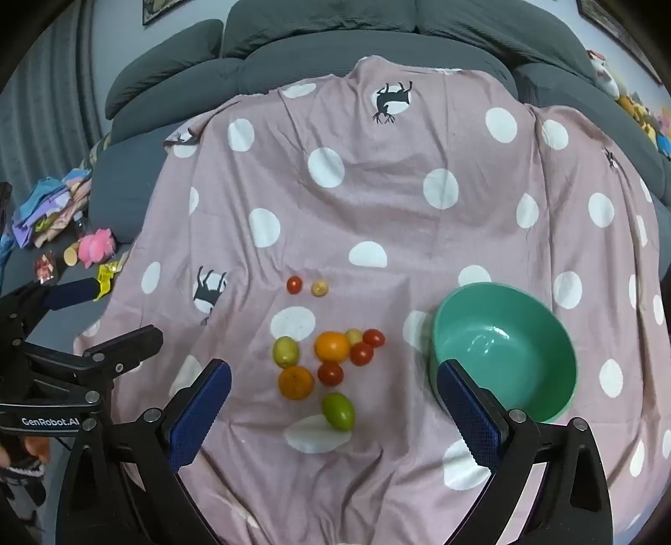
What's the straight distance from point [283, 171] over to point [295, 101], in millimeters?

141 millimeters

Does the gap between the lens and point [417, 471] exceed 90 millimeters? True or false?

true

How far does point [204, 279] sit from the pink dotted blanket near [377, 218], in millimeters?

322 millimeters

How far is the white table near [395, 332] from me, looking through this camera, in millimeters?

not in this picture

